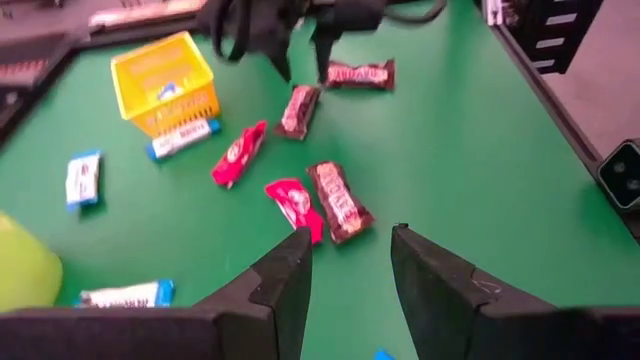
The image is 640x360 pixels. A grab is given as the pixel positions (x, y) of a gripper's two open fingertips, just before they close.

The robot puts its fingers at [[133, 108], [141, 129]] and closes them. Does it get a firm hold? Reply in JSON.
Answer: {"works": false, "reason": "too_narrow"}

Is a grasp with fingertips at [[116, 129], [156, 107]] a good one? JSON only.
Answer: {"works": true}

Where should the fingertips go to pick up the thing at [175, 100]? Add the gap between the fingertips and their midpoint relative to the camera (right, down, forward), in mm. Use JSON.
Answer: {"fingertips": [[192, 80], [222, 68]], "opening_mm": 44, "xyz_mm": [-162, -153, 452]}

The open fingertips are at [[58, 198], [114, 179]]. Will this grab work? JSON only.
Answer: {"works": true}

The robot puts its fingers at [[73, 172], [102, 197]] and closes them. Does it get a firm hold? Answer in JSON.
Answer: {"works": false, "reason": "finger_hits_object"}

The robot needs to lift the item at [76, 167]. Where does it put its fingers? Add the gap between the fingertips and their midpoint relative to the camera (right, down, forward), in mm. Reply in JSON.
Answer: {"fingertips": [[56, 194], [117, 174]], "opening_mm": 74, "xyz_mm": [-281, 1, 383]}

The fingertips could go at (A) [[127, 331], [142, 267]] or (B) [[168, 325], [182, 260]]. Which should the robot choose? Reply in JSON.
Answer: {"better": "A", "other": "slips"}

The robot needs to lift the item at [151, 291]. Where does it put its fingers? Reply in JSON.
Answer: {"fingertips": [[123, 318], [132, 279]]}

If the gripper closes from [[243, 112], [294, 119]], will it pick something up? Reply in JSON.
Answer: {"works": false, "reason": "misses"}

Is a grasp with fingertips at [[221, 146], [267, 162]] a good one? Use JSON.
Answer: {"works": true}

